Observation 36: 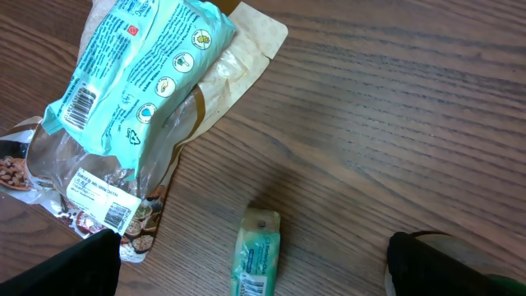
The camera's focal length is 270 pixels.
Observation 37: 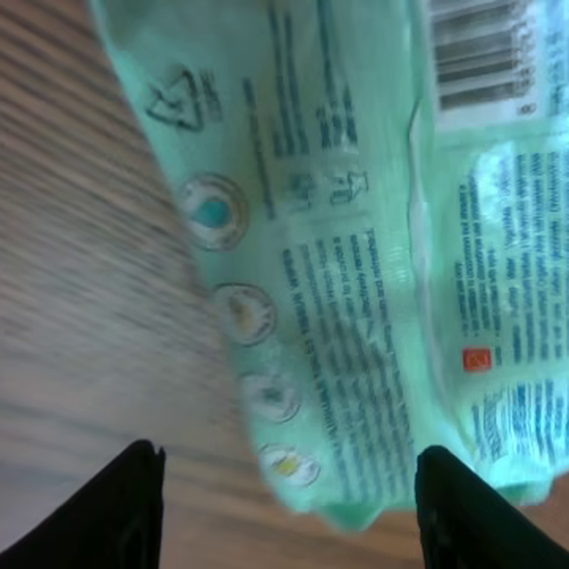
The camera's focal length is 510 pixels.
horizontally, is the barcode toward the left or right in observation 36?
left
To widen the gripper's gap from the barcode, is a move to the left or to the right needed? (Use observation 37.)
left
